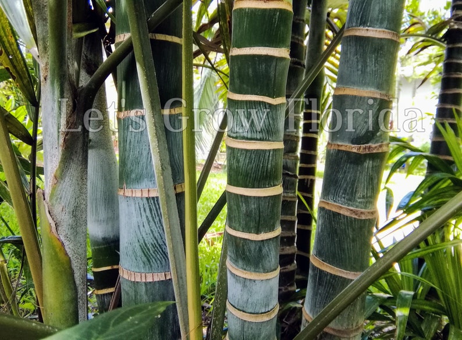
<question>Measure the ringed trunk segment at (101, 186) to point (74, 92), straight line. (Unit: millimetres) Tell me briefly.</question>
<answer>~344 millimeters</answer>
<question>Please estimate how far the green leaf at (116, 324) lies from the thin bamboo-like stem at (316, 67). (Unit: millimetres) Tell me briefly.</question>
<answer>My estimate is 829 millimeters.</answer>
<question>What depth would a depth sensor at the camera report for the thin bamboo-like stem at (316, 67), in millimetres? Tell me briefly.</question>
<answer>The camera is 1175 millimeters from the thin bamboo-like stem at (316, 67).</answer>
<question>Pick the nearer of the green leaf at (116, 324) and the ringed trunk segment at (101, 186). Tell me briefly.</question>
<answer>Closer: the green leaf</answer>
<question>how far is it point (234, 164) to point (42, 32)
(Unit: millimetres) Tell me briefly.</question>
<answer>roughly 531 millimeters</answer>
